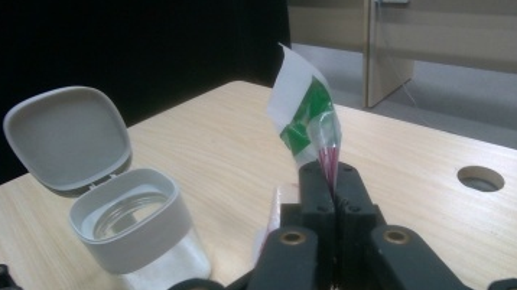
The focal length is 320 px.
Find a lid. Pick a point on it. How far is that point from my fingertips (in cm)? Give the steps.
Where the fingertips would meet: pixel (320, 182), depth ≈ 11.2 cm
Lid: pixel (65, 127), depth ≈ 23.7 cm
Ahead = object depth - fingertip depth = 23.7 - 11.2 = 12.5 cm
Right of the fingertips ≈ -18.4 cm
Down from the fingertips ≈ -3.4 cm
Straight-line distance = √(ahead² + right² + down²) = √(12.5² + (-18.4)² + (-3.4)²) = 22.5 cm
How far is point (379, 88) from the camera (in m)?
1.854
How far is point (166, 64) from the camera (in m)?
1.155
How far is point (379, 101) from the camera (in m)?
1.891
